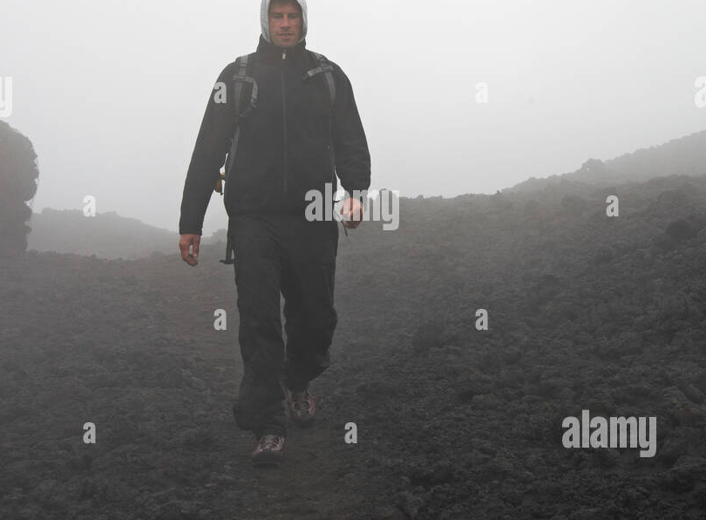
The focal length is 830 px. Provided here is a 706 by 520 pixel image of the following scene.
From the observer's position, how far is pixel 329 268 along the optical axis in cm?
540

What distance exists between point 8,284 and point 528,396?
711 centimetres

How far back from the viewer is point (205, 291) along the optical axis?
1054 cm

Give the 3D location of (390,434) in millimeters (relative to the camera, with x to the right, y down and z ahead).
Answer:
(244, 1143, 5476)

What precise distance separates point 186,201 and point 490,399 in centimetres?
237

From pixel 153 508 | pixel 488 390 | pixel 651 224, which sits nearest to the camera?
pixel 153 508

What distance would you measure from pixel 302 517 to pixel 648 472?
1.79m

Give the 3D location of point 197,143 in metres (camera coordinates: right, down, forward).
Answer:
(-0.99, -0.74, 5.28)

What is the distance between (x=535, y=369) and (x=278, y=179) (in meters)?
2.24

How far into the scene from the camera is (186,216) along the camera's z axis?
17.0 feet

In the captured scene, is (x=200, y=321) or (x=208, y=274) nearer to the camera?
(x=200, y=321)

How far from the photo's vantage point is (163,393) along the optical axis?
6617mm

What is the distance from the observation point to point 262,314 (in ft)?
16.8

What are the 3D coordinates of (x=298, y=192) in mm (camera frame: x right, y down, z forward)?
(-340, -422, 5170)

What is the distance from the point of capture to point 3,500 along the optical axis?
4.75 m

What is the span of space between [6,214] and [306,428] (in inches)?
297

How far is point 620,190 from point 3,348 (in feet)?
23.2

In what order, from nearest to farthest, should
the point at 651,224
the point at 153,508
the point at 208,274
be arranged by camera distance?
1. the point at 153,508
2. the point at 651,224
3. the point at 208,274

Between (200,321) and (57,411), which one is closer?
(57,411)

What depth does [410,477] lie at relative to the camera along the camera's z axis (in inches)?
185

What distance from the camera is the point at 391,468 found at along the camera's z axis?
16.0 feet

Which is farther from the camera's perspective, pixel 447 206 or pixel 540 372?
pixel 447 206

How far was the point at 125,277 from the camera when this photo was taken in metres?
11.0
